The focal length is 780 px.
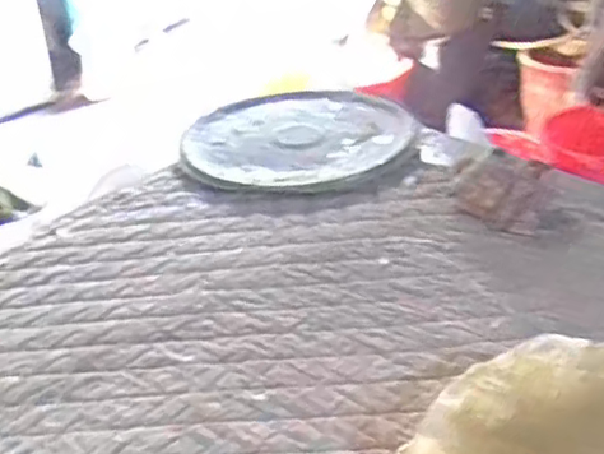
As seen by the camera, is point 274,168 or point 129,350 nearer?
point 129,350

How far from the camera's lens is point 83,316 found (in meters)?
0.872

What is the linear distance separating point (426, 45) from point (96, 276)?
1635 millimetres

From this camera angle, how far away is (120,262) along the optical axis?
95.9 cm

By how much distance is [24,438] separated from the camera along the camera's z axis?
0.736 meters

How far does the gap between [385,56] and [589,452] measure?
6.283 ft

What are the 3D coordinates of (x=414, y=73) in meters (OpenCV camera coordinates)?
(0.320, -0.436, 2.264)

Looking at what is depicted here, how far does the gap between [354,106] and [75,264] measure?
1.654 ft

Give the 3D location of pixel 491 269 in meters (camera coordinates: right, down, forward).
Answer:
(0.220, 0.050, 0.923)

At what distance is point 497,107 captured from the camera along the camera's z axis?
2.506 m

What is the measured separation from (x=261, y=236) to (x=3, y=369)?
13.66 inches

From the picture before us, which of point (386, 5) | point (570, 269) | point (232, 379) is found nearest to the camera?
point (232, 379)

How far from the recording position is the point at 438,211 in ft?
3.296

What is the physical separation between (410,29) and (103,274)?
1.650m

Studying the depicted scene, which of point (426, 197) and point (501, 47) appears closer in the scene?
point (426, 197)

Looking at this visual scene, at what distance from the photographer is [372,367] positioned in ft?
2.608

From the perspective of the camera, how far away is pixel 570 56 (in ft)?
8.755

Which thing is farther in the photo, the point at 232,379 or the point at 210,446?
the point at 232,379

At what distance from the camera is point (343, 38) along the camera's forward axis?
2.467m

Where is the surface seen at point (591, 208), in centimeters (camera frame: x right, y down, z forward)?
(36.1, -2.3, 99.9)

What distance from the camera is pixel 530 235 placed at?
38.14 inches

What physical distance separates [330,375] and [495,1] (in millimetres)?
1888

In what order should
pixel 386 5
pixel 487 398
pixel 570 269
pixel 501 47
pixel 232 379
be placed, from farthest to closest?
pixel 501 47 > pixel 386 5 > pixel 570 269 > pixel 232 379 > pixel 487 398
